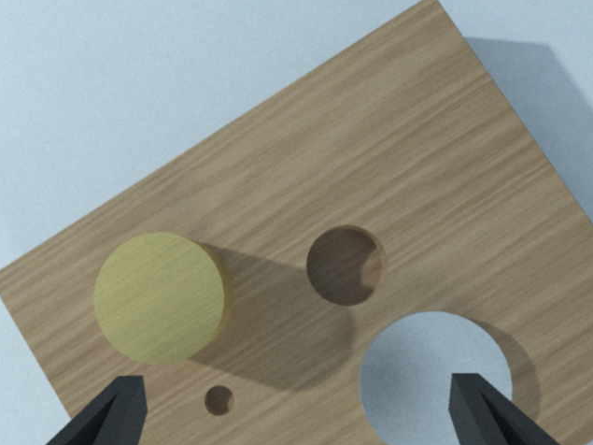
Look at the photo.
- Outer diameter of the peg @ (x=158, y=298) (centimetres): 3.4 centimeters
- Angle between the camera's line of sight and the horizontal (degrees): 85°
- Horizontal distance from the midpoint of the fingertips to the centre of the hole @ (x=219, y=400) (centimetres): 2.7 centimeters
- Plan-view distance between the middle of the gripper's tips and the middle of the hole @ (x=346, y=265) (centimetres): 3.0 centimeters
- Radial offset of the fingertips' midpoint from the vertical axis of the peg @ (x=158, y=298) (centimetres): 3.9 centimeters
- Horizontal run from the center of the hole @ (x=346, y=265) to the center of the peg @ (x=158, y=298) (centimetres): 5.2 centimeters
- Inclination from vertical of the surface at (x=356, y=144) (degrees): 90°
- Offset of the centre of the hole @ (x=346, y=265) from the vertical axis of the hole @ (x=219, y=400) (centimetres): 5.5 centimeters
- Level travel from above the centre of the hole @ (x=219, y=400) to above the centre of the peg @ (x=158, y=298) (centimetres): 3.4 centimeters
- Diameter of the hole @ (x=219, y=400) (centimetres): 0.9 centimeters
